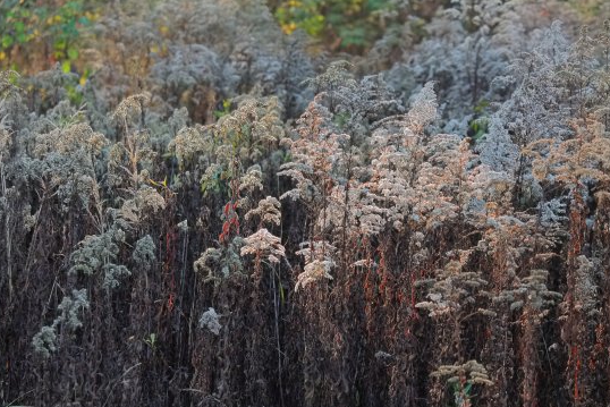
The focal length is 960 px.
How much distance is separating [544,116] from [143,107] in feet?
8.67

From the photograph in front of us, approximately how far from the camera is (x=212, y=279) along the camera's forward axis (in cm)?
408

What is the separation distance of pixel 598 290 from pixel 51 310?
2441 millimetres

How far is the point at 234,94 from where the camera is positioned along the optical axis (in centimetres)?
759

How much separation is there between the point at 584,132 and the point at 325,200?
109 cm

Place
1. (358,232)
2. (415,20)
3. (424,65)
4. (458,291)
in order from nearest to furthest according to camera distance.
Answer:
(458,291) < (358,232) < (424,65) < (415,20)

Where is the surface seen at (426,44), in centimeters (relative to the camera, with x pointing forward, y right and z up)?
(831, 106, 138)

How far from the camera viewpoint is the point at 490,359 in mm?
3655

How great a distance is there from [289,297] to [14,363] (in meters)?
1.23

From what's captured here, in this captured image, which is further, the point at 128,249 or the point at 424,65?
the point at 424,65

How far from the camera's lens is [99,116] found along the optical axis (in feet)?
21.5

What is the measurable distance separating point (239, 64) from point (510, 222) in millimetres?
4535

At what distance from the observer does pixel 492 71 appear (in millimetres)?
7519

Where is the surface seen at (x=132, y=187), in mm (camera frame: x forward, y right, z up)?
(4736, -858, 79)

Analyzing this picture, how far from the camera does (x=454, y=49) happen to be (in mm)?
7862

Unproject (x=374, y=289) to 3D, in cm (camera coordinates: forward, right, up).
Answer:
(412, 30, -37)

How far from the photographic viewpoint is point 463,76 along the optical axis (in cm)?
755

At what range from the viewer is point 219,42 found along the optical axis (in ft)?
29.2

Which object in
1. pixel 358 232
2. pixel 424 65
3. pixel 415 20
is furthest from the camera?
pixel 415 20

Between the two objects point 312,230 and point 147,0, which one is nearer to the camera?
point 312,230

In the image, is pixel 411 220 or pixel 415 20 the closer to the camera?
pixel 411 220

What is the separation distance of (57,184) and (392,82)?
13.1 feet

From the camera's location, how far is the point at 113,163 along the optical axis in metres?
4.63
